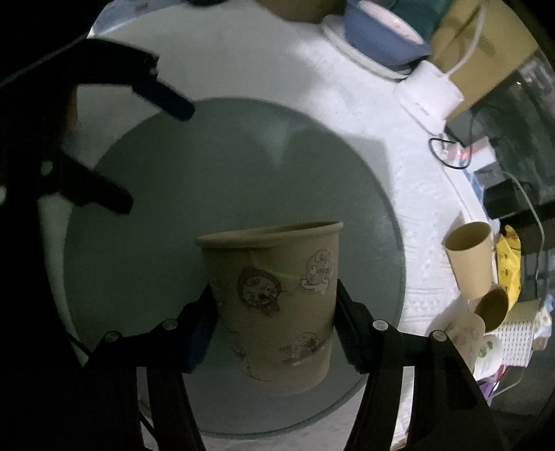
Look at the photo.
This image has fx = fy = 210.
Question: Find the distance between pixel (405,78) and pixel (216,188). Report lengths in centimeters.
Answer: approximately 35.5 centimeters

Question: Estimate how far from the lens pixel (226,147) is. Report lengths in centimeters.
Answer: approximately 16.7 centimeters

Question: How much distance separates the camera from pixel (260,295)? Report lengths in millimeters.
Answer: approximately 74 millimeters

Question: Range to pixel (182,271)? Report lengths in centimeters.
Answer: approximately 14.1 centimeters

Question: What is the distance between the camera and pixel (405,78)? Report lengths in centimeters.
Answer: approximately 24.5 centimeters

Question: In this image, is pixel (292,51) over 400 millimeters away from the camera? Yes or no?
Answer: no

